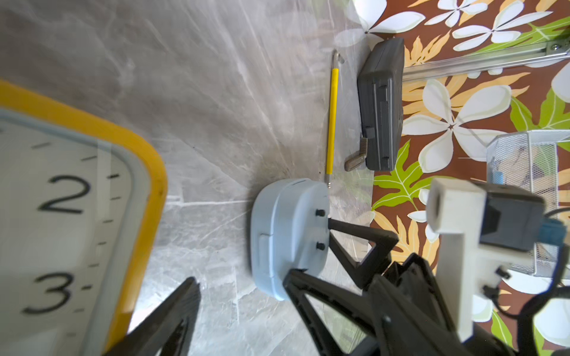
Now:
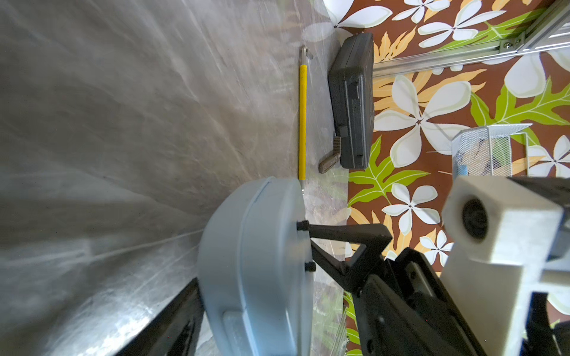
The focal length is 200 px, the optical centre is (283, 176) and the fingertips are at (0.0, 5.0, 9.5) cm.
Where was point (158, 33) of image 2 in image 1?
[230, 44]
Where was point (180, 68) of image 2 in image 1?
[243, 71]
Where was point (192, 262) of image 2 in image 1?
[241, 224]
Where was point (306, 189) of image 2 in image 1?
[332, 185]
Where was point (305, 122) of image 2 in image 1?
[334, 122]
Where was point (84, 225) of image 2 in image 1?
[181, 179]
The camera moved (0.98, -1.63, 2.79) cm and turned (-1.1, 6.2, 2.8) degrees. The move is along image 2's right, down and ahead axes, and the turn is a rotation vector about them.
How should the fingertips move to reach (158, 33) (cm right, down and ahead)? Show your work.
Same point in image 1: (230, 44)
Lens distortion: small
With the camera's turn undone = (230, 44) rotated by (1.1, -6.2, -2.8) degrees = (198, 37)
Disparity in x = 198 - 158 = 40 px
Pixels from centre = 198 - 283 = -85 px
Depth = (focal length * move right - pixels from centre * move ahead) / disparity = (200 * 0.98 - (-85) * 2.79) / 40 = (196 - (-237.15)) / 40 = 433.15 / 40 = 10.8 cm
Right of the camera ~ -6.8 cm
Down from the camera ~ -7.2 cm
Offset = (right, down, depth) - fingertips = (-6.8, -7.2, 10.8) - (0.0, 5.0, 9.5) = (-6.8, -12.2, 1.3) cm
Between the fingers? no
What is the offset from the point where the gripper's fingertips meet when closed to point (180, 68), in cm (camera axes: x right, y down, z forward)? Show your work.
Same point in image 1: (243, 71)
Lens distortion: small
With the camera's turn undone = (243, 71) rotated by (1.1, -6.2, -2.8) degrees = (214, 66)
Disparity in x = 214 - 180 = 34 px
Pixels from centre = 214 - 283 = -69 px
Depth = (focal length * move right - pixels from centre * move ahead) / disparity = (200 * 0.98 - (-69) * 2.79) / 34 = (196 - (-192.51)) / 34 = 388.51 / 34 = 11.4 cm
Right of the camera ~ -5.9 cm
Down from the camera ~ -5.8 cm
Offset = (right, down, depth) - fingertips = (-5.9, -5.8, 11.4) - (0.0, 5.0, 9.5) = (-5.9, -10.8, 1.9) cm
Between the fingers? no
